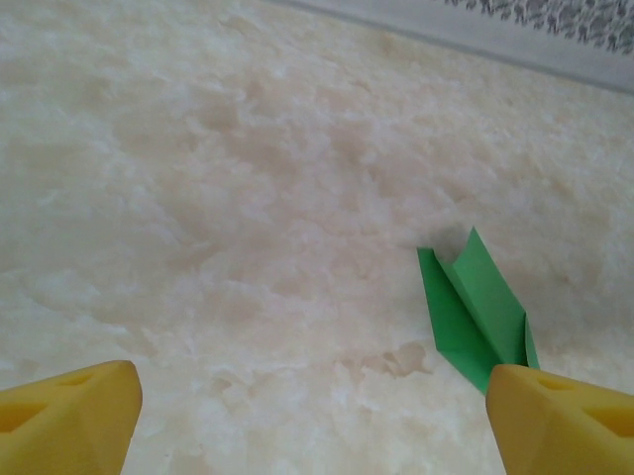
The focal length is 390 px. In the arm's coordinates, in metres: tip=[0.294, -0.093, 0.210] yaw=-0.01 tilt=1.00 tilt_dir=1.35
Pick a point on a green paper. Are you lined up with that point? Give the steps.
Green paper: at (480, 327)
Where the gripper would land if lowered vertically: (219, 429)
Error right in the picture ≈ 0.193 m
Error up in the picture ≈ 0.077 m
Picture right, in the arm's axes = (cos(yaw), sin(yaw)) = (cos(-0.01), sin(-0.01)) = (1.000, -0.010)
Picture up, in the arm's axes = (-sin(yaw), cos(yaw)) = (0.010, 1.000)
Move = error right × picture right + error up × picture up = 0.193 × (1.000, -0.010) + 0.077 × (0.010, 1.000) = (0.194, 0.075) m
Goal = tip + move = (0.294, -0.093) + (0.194, 0.075) = (0.488, -0.018) m
Distance to move = √(0.194² + 0.075²) = 0.208 m
Lined up (within 0.02 m)? 0.208 ≥ 0.02, so no
